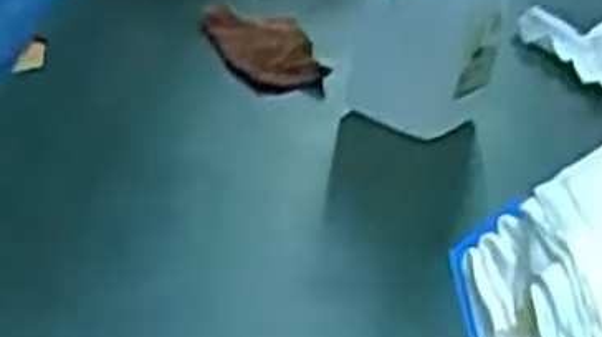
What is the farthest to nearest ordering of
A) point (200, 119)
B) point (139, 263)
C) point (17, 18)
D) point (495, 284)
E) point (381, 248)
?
point (17, 18)
point (200, 119)
point (381, 248)
point (139, 263)
point (495, 284)

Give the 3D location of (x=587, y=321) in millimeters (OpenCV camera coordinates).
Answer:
(73, 39, 325)

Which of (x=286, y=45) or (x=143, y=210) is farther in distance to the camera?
(x=286, y=45)

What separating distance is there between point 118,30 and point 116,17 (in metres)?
0.017

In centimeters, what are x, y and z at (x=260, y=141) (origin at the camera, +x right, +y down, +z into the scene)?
(-1.9, -1.3, 57.5)

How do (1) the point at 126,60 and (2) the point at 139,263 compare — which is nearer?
(2) the point at 139,263

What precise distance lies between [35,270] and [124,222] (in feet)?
0.207

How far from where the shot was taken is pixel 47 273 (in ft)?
1.382

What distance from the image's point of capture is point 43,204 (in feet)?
1.512

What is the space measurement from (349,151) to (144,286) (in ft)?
0.523

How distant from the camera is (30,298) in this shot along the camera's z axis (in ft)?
1.352

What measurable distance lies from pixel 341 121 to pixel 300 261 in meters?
0.119

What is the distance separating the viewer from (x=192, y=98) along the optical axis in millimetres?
599

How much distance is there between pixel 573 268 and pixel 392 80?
26.7 cm

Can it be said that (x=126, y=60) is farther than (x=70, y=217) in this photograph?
Yes

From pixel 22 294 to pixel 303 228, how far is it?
0.454 ft

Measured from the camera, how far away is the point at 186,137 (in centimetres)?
56.0

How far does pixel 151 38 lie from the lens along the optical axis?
65.9cm

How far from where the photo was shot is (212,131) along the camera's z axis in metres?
0.574

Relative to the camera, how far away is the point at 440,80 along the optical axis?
1.925 ft

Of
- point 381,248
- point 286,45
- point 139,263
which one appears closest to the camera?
point 139,263

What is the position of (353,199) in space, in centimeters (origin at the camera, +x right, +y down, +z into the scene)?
(2.2, 1.3, 54.3)

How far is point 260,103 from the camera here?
2.001 ft
